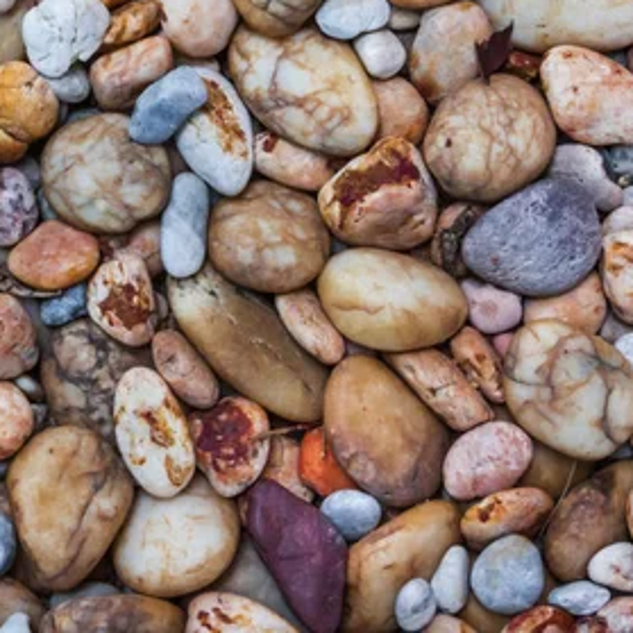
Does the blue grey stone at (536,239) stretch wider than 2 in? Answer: no
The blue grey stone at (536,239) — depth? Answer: Approximately 20.9 in.
